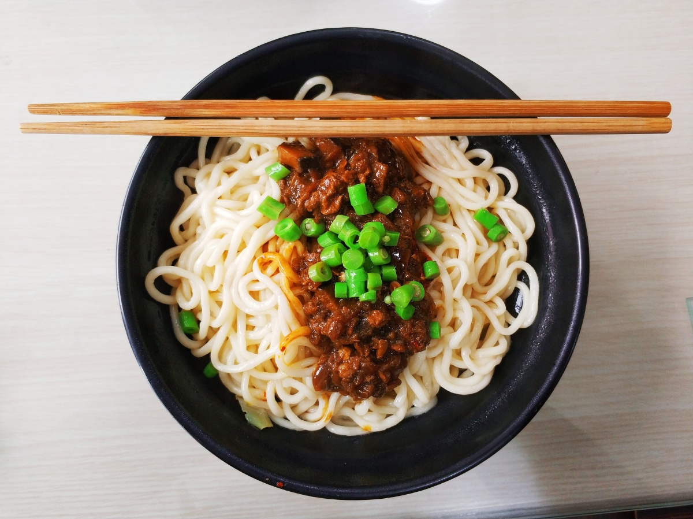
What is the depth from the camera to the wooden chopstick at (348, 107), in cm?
20.0
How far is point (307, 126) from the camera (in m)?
0.196
